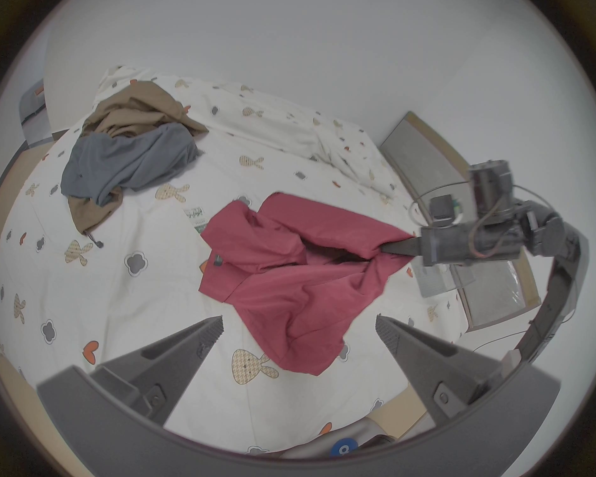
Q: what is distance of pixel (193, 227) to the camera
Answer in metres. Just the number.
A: 0.306
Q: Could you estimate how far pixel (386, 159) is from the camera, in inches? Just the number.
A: 46.4
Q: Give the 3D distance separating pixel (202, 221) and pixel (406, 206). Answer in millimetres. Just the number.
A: 969
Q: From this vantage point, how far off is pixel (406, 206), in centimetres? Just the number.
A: 81.5
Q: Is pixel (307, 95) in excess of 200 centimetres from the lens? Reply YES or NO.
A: NO
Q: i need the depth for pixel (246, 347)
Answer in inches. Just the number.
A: 9.5
